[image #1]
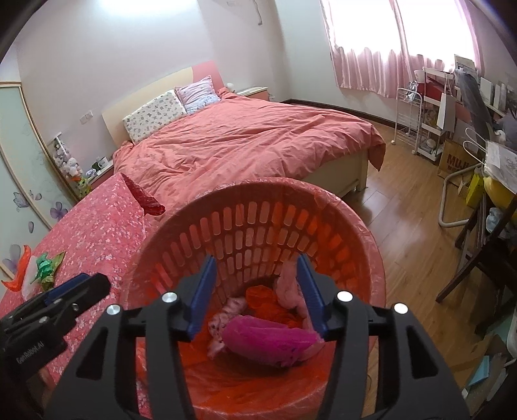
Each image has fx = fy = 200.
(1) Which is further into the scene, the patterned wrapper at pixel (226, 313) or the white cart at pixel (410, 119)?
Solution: white cart
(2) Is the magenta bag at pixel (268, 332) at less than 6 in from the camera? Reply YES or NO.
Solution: NO
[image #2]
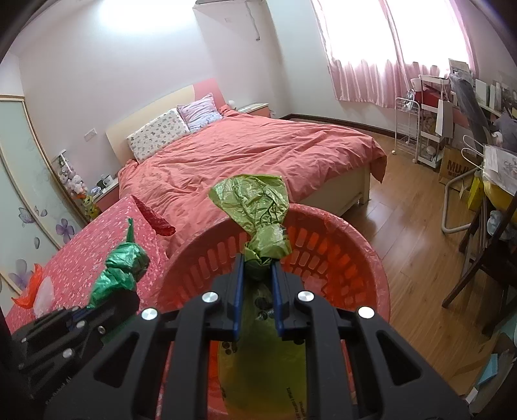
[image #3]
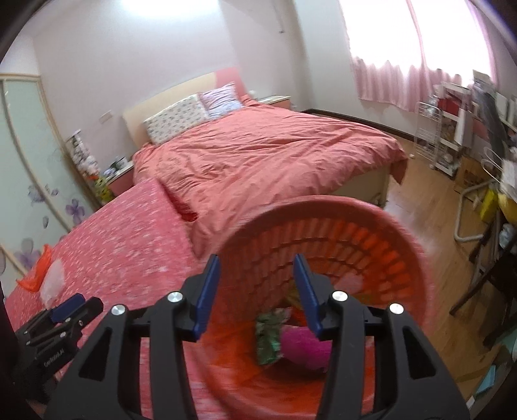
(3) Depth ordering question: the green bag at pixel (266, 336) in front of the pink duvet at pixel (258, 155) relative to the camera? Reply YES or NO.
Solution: YES
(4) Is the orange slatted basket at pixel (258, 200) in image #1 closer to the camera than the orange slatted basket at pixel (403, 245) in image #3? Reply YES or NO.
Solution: NO
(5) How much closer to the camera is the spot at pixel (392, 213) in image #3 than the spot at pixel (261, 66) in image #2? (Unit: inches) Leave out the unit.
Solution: 49.5
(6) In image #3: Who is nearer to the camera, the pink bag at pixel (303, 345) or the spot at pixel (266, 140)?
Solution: pink bag at pixel (303, 345)
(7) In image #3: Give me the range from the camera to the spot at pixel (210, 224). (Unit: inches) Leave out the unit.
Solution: 25.3
